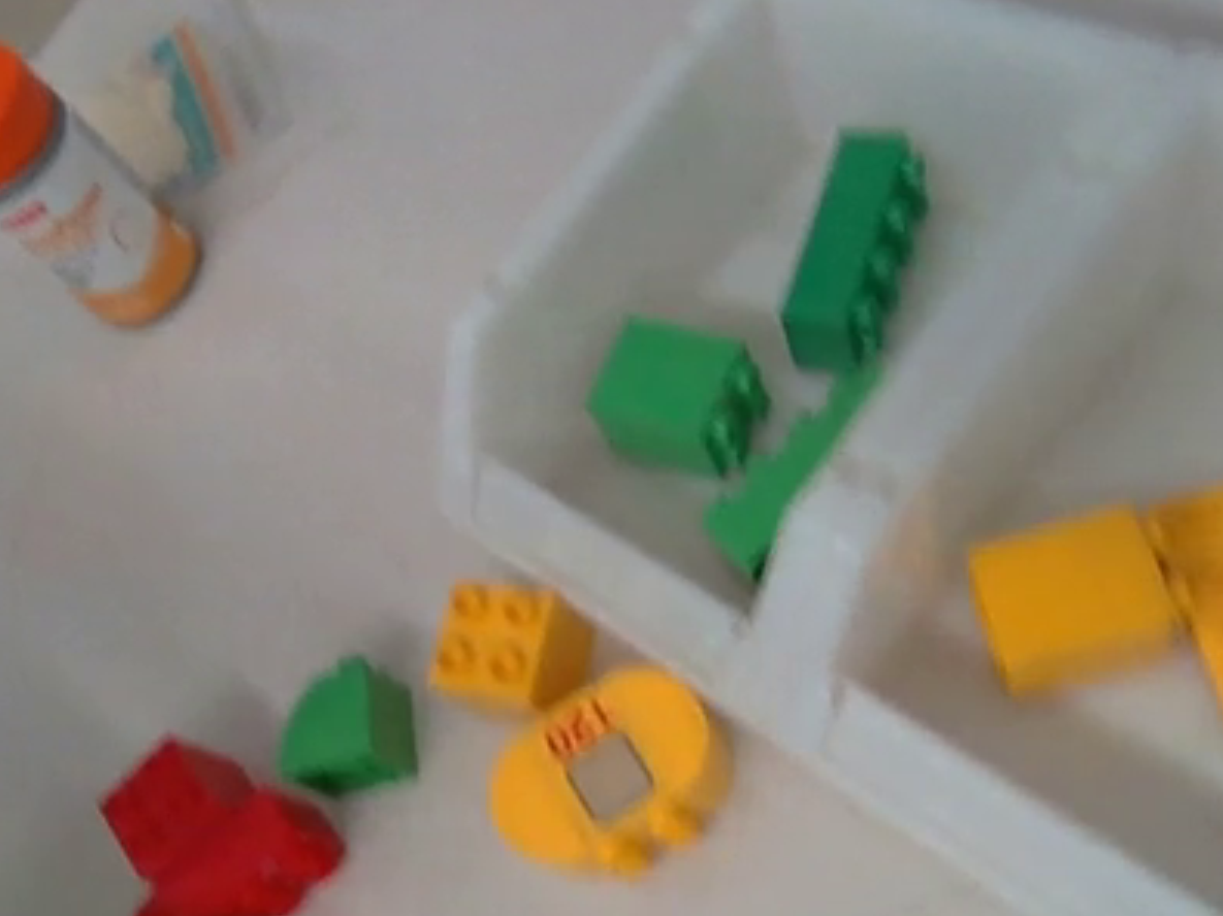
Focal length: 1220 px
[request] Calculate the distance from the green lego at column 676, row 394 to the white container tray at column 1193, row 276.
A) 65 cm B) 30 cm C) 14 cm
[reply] C
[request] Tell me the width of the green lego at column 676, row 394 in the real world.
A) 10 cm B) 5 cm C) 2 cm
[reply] B
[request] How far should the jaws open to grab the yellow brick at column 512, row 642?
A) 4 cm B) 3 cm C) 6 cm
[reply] A
